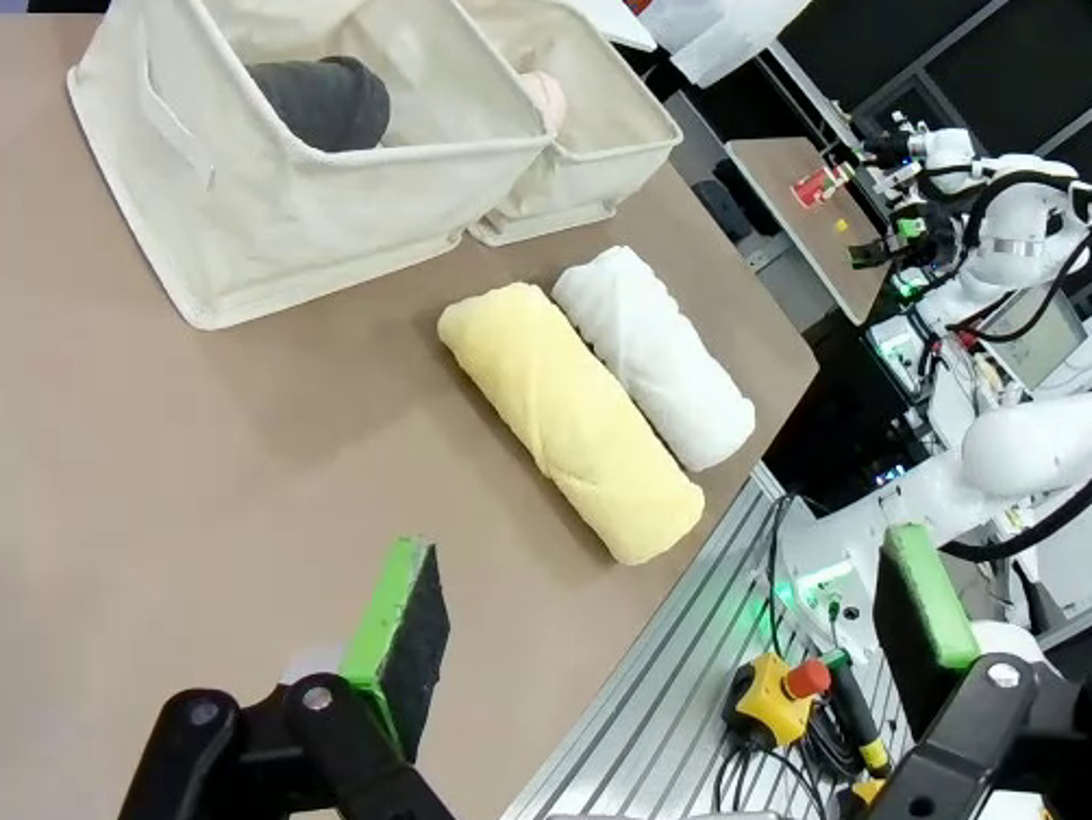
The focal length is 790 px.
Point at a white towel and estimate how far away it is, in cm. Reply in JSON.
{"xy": [614, 299], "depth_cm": 66.6}
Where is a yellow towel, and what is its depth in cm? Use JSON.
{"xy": [555, 396], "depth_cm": 52.7}
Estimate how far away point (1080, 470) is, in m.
0.825
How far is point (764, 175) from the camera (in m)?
2.039
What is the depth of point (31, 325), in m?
0.313
